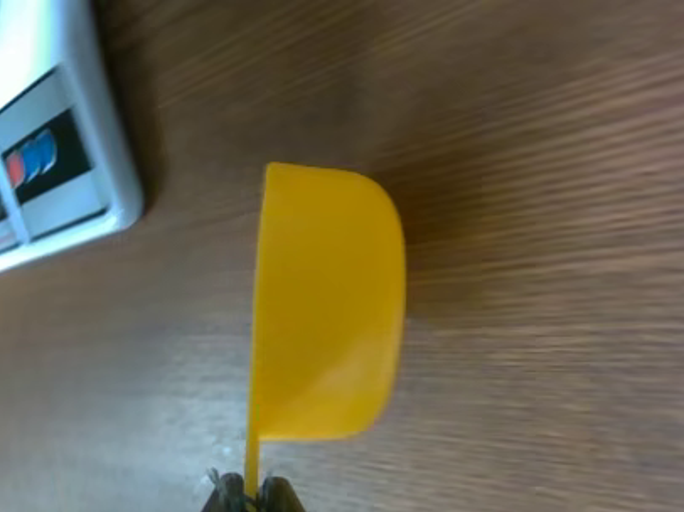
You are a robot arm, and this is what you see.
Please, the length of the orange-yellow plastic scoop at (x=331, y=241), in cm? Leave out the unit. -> 6
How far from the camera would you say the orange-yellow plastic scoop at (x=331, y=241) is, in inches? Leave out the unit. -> 4
